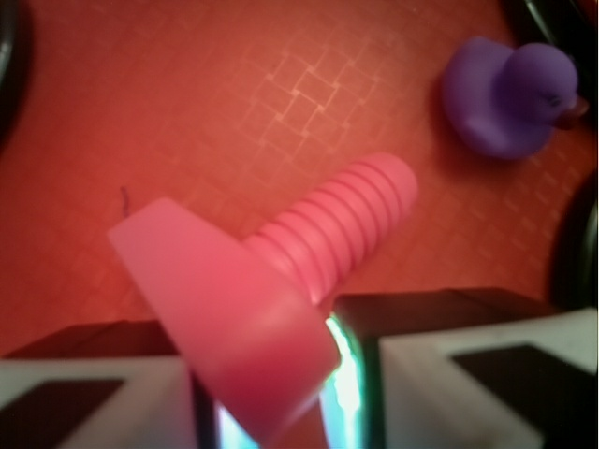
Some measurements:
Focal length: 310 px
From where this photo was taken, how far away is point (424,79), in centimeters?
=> About 10.1 cm.
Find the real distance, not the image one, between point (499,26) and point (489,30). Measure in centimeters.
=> About 0.5 cm.
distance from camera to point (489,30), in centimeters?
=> About 10.1 cm.
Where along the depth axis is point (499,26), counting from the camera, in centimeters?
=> About 10.1 cm.
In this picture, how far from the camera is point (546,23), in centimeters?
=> About 9.0 cm.
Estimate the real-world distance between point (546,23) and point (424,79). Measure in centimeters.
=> About 4.7 cm.
